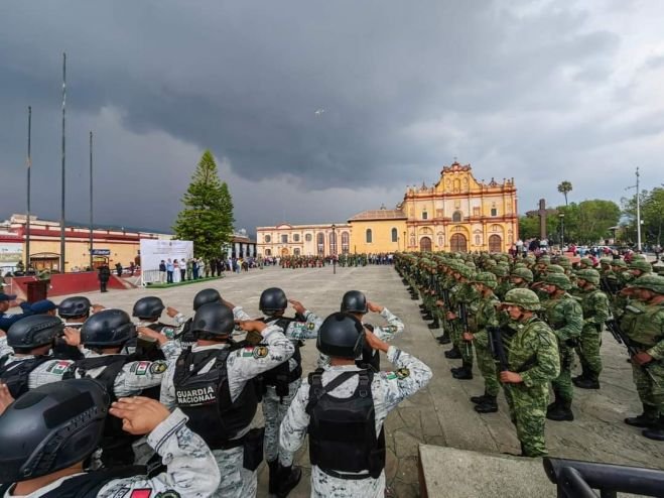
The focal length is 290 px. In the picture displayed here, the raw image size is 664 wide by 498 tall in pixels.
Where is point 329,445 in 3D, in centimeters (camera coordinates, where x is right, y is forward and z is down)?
(-1, 173, 117)

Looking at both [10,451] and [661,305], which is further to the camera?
[661,305]

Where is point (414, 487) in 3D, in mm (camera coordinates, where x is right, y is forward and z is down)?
(739, 2580, 2132)

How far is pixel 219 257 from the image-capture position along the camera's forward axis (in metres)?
29.8

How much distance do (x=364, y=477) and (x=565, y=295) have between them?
4054mm

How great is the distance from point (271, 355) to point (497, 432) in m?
3.10

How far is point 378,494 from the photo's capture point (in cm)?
186

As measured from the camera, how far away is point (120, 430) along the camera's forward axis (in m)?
1.96

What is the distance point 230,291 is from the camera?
50.3 ft

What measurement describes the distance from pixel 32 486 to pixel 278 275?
23989mm

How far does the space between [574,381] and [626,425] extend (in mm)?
1162

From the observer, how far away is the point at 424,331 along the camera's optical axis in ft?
24.9

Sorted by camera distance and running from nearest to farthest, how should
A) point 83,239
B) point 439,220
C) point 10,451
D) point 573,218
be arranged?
point 10,451 → point 83,239 → point 439,220 → point 573,218

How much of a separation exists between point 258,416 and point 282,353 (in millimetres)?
2532

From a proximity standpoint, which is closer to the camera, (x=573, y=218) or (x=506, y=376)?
(x=506, y=376)

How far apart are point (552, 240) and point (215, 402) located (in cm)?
8165

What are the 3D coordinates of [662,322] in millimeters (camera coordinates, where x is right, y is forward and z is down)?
(3867, 3375, 855)

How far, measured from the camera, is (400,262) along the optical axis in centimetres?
2422

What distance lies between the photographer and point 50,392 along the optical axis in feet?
3.39

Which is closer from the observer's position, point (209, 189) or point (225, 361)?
point (225, 361)

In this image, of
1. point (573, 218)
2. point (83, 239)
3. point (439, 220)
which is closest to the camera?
point (83, 239)

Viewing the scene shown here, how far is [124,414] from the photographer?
1.16 m

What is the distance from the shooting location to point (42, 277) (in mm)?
11469
